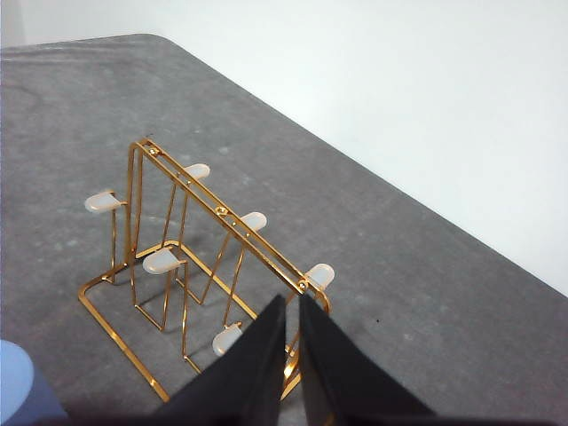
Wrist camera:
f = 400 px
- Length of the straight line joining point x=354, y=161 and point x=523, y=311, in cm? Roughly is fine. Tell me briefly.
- Going straight from point x=354, y=161 to point x=523, y=311 covers 37 cm.
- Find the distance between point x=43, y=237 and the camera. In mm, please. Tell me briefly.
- From the lens, point x=43, y=237 is about 463 mm away.
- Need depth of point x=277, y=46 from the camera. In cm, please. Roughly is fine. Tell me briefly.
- Point x=277, y=46 lies at roughly 79 cm from the camera.
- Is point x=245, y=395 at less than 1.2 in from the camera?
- No
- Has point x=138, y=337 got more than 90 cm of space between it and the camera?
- No
